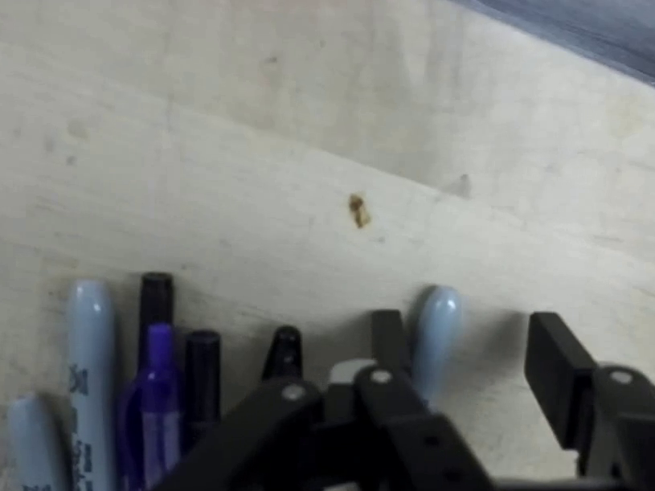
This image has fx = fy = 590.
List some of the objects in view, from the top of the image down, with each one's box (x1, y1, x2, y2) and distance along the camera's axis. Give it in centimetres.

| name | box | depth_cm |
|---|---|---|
| black marker | [137, 272, 174, 370] | 14.9 |
| gray marker | [411, 286, 461, 407] | 16.8 |
| purple marker | [137, 324, 182, 489] | 14.4 |
| black marker | [261, 325, 303, 380] | 15.7 |
| black marker | [182, 329, 221, 454] | 15.2 |

